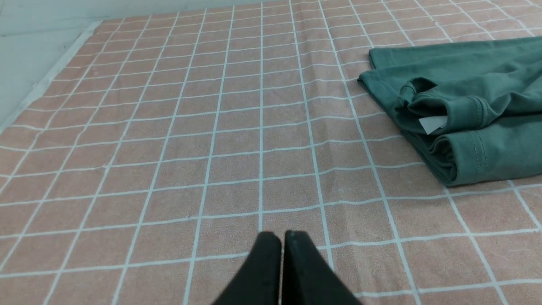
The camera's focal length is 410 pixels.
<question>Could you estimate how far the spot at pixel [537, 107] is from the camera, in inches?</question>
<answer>11.8 inches</answer>
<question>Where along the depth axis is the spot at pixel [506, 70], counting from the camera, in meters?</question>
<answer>0.411 meters</answer>
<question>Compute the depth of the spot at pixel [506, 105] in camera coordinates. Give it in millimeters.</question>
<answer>297 millimeters</answer>
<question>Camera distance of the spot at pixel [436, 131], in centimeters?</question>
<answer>31.3 centimeters</answer>
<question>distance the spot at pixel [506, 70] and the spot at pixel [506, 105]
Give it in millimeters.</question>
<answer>141 millimeters</answer>
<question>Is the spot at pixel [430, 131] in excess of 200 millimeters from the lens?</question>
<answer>yes</answer>
